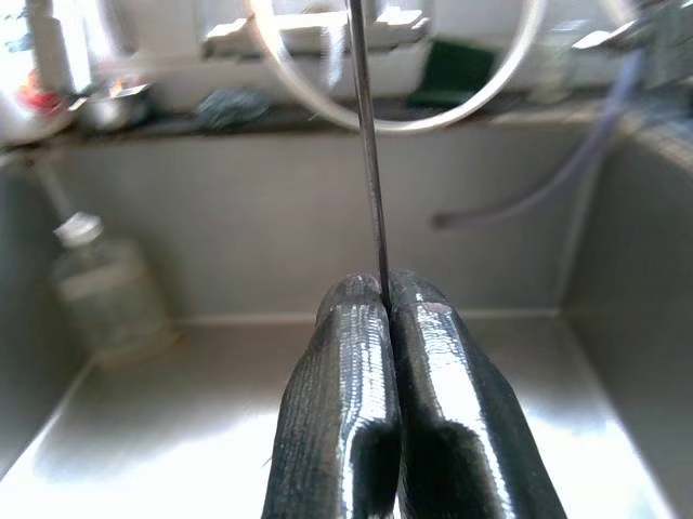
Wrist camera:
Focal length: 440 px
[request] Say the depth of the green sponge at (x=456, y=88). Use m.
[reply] The green sponge at (x=456, y=88) sits about 0.393 m away.
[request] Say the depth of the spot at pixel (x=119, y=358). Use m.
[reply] The spot at pixel (x=119, y=358) sits about 0.457 m away.
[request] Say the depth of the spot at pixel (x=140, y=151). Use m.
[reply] The spot at pixel (x=140, y=151) sits about 0.406 m away.
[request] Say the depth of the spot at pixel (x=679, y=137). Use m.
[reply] The spot at pixel (x=679, y=137) sits about 0.294 m away.
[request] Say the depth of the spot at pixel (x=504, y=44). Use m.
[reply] The spot at pixel (x=504, y=44) sits about 0.382 m away.
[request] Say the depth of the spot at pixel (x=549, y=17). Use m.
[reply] The spot at pixel (x=549, y=17) sits about 0.371 m away.
